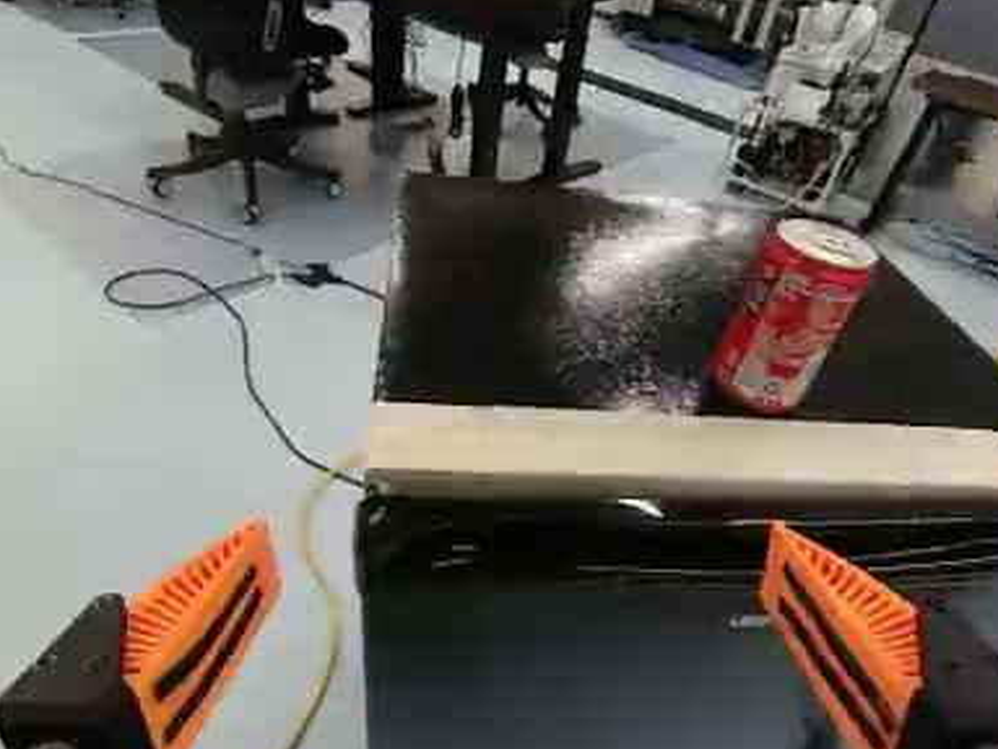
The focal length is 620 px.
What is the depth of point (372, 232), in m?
2.150
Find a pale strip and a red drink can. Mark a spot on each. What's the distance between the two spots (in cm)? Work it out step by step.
Pale strip: at (703, 453), depth ≈ 35.3 cm
Red drink can: at (793, 315), depth ≈ 34.1 cm
Offset in the image plane ≈ 8.9 cm
Depth offset = 35.3 - 34.1 = 1.2 cm
Straight-line distance = √(offset in the image plane² + depth offset²) = √(8.9² + 1.2²) = 9.0 cm
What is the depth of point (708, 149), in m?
3.511
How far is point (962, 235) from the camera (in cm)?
299.3
